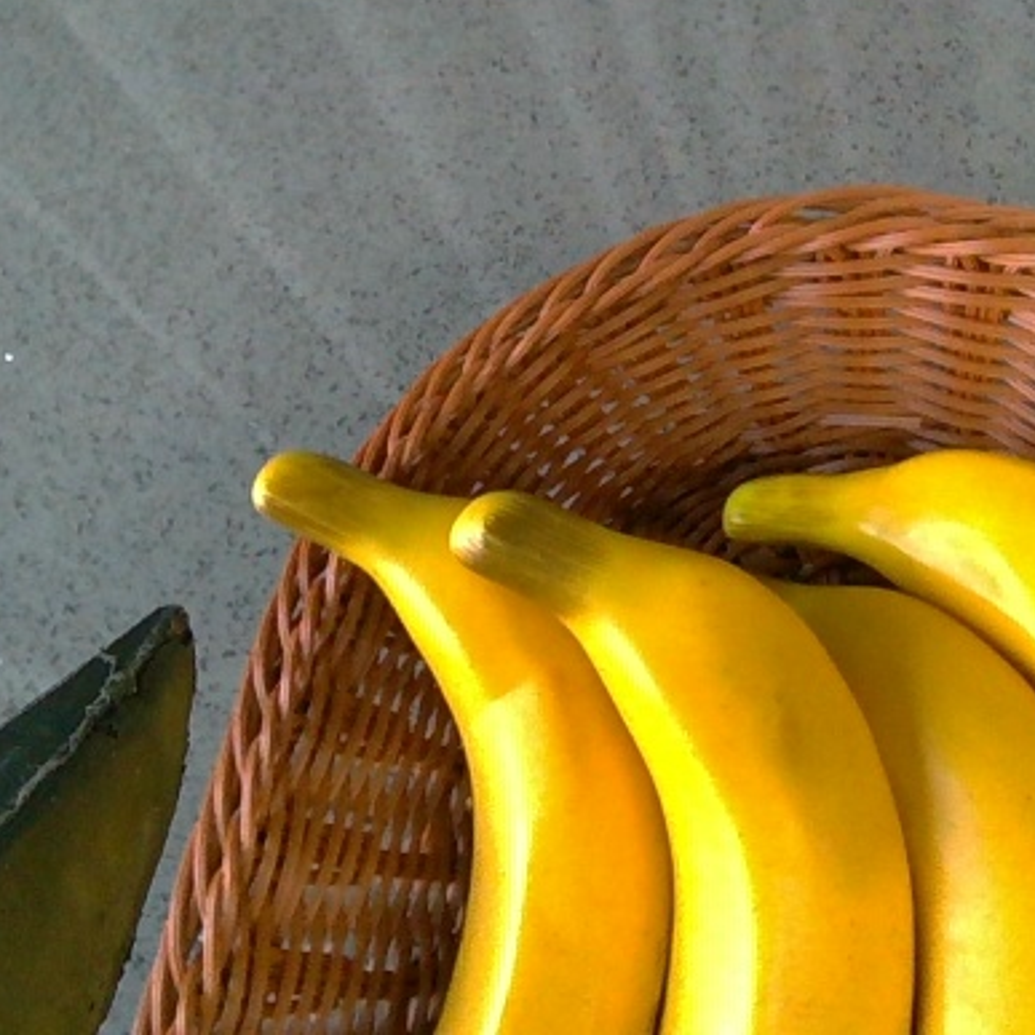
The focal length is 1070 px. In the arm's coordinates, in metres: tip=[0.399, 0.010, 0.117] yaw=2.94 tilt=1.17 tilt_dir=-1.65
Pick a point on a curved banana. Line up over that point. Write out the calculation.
Curved banana: at (1009, 541)
Going straight down, the gripper lands at: (749, 872)
Offset right in the picture ≈ 0.054 m
Offset up in the picture ≈ 0.058 m
Picture right, in the arm's axes = (cos(yaw), sin(yaw)) = (cos(2.94), sin(2.94)) = (-0.980, 0.200)
Picture up, in the arm's axes = (-sin(yaw), cos(yaw)) = (-0.200, -0.980)
Move = offset right * picture right + offset up * picture up = 0.054 * (-0.980, 0.200) + 0.058 * (-0.200, -0.980) = (-0.065, -0.046) m
Target = tip + move = (0.399, 0.010) + (-0.065, -0.046) = (0.334, -0.036) m
Distance to move = sqrt((-0.065)^2 + (-0.046)^2) = 0.080 m
Lined up to begin with (within 0.02 m)? 0.080 >= 0.02, so no
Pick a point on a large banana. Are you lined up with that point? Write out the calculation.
Large banana: at (562, 948)
Going straight down, the gripper lands at: (749, 872)
Offset right in the picture ≈ -0.036 m
Offset up in the picture ≈ -0.008 m
Picture right, in the arm's axes = (cos(yaw), sin(yaw)) = (cos(2.94), sin(2.94)) = (-0.980, 0.200)
Picture up, in the arm's axes = (-sin(yaw), cos(yaw)) = (-0.200, -0.980)
Move = offset right * picture right + offset up * picture up = -0.036 * (-0.980, 0.200) + (-0.008) * (-0.200, -0.980) = (0.037, 0.001) m
Target = tip + move = (0.399, 0.010) + (0.037, 0.001) = (0.436, 0.011) m
Distance to move = sqrt(0.037^2 + 0.001^2) = 0.037 m
Lined up (within 0.02 m)? 0.037 >= 0.02, so no
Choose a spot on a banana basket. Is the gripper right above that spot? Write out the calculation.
Banana basket: at (843, 327)
Going straight down, the gripper lands at: (749, 872)
Offset right in the picture ≈ 0.032 m
Offset up in the picture ≈ 0.115 m
Picture right, in the arm's axes = (cos(yaw), sin(yaw)) = (cos(2.94), sin(2.94)) = (-0.980, 0.200)
Picture up, in the arm's axes = (-sin(yaw), cos(yaw)) = (-0.200, -0.980)
Move = offset right * picture right + offset up * picture up = 0.032 * (-0.980, 0.200) + 0.115 * (-0.200, -0.980) = (-0.054, -0.106) m
Target = tip + move = (0.399, 0.010) + (-0.054, -0.106) = (0.345, -0.096) m
Distance to move = sqrt((-0.054)^2 + (-0.106)^2) = 0.119 m
Lined up (within 0.02 m)? 0.119 >= 0.02, so no
